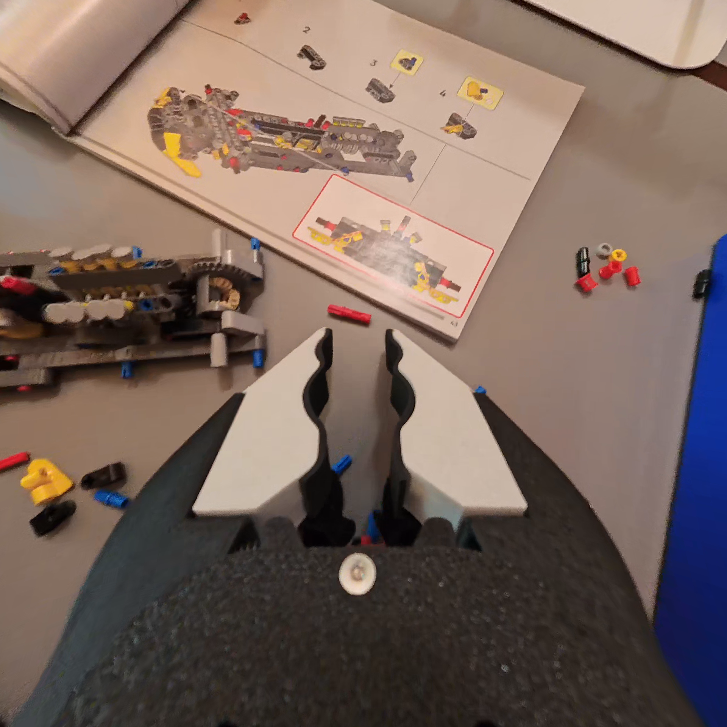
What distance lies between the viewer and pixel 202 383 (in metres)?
0.158

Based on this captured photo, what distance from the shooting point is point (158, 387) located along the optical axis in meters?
0.157

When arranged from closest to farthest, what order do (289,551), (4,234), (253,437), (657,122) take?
1. (289,551)
2. (253,437)
3. (4,234)
4. (657,122)

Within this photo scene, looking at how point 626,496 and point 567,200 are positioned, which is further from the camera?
point 567,200

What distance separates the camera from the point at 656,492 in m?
0.149

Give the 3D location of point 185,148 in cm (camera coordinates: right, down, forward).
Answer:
(-10.7, -12.9, 18.4)

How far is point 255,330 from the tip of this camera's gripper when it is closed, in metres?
0.054

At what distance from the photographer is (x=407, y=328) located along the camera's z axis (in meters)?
0.167

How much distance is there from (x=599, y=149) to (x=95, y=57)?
30.6 cm

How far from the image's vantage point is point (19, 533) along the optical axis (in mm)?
142

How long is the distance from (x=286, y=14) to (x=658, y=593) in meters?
0.394

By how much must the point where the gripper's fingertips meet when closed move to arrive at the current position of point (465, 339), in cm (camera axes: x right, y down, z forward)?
(5.6, 0.2, 1.3)

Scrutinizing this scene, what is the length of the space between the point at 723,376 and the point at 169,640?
224 millimetres

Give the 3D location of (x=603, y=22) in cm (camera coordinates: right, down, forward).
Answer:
(16.4, -23.3, 20.9)

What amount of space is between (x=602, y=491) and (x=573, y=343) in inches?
2.95

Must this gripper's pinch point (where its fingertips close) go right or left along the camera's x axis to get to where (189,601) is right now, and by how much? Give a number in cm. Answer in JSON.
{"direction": "left", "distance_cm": 2.6}

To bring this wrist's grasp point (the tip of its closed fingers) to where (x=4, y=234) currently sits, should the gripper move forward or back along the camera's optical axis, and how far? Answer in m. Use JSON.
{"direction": "forward", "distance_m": 0.022}

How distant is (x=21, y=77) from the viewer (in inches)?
6.27

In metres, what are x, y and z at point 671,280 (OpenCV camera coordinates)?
(0.175, -0.047, 0.174)

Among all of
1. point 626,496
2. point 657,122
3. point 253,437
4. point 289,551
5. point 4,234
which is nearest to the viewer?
point 289,551

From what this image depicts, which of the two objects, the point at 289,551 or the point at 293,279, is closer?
the point at 289,551

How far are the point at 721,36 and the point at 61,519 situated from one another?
1.593ft

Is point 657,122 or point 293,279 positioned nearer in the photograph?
point 293,279

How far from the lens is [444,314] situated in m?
0.163

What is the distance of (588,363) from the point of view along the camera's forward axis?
163 mm

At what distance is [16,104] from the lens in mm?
181

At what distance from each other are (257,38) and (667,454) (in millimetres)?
345
